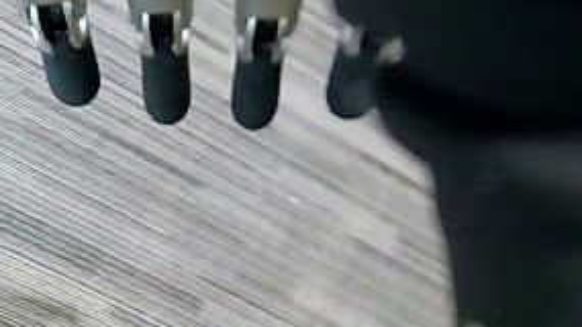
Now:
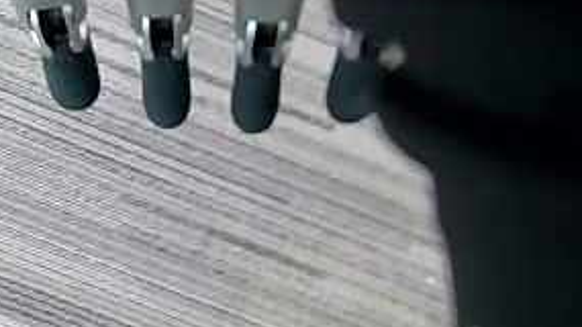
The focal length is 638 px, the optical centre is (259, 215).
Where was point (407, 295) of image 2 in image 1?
[273, 211]
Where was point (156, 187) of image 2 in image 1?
hidden
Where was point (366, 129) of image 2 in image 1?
hidden
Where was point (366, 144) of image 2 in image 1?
hidden
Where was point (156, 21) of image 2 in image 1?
on the gripper
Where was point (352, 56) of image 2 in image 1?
on the gripper
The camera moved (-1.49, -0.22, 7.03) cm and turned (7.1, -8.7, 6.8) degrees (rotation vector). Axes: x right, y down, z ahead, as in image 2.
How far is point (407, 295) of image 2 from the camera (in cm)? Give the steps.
In image 1: (273, 211)
Lens distortion: small
Without the rotation = (273, 211) rotated by (-7.1, 8.7, -6.8) degrees = (376, 283)
Parallax in x = 376 - 407 = -31 px
Pixels from centre = 376 - 259 = 117 px
Depth = (focal length * move right - pixels from centre * move ahead) / parallax = (638 * (-1.49) - 117 * 7.03) / (-31) = (-950.62 - 822.51) / (-31) = -1773.13 / (-31) = 57.2 cm
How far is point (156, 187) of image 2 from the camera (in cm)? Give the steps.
In image 1: hidden, so can't triangulate
Depth ≈ 55.2 cm
